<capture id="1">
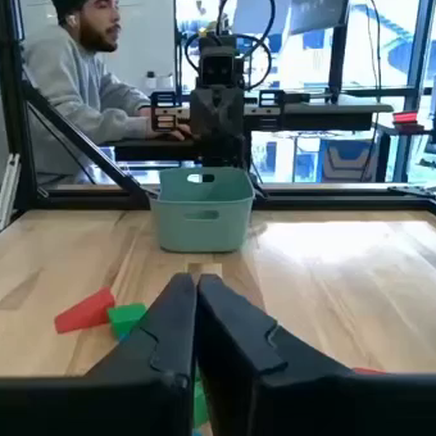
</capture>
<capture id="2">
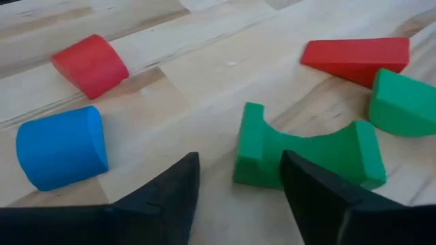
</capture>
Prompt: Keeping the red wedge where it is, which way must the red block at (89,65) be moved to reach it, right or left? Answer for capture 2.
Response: right

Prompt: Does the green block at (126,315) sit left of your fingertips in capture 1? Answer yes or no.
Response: yes

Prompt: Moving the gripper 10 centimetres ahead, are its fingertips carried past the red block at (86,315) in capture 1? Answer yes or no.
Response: no

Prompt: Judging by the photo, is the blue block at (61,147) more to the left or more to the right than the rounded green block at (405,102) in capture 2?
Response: left

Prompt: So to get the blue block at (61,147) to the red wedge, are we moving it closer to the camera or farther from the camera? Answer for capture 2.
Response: farther

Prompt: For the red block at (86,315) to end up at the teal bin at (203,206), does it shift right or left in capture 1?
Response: right

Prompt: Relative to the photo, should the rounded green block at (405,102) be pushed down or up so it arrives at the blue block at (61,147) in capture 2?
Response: down

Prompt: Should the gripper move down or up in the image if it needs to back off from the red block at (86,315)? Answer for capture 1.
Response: up

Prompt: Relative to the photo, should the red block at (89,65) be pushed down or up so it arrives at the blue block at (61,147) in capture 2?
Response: down

